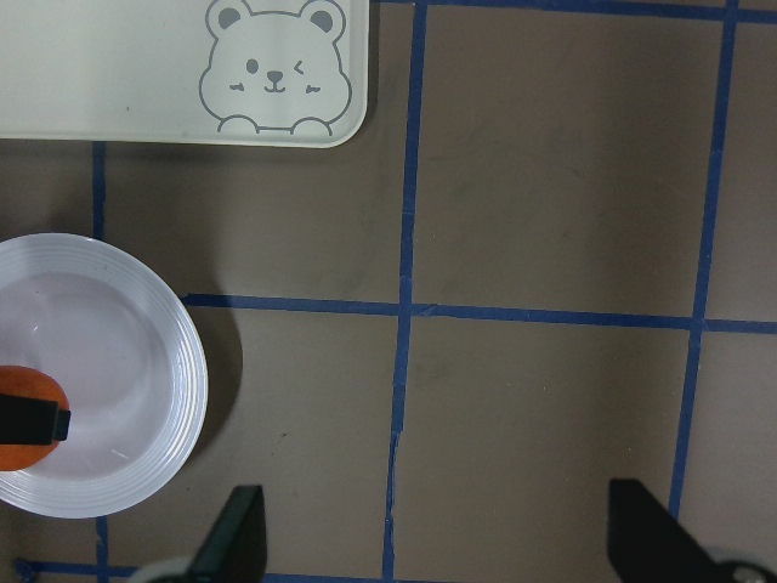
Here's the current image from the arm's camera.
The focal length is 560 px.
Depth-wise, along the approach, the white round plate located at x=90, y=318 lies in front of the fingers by 28 cm.
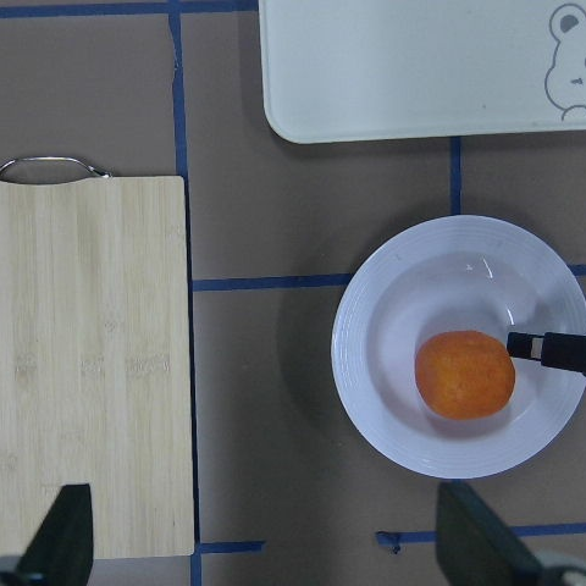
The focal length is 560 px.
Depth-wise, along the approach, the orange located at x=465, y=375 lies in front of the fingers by 28 cm.
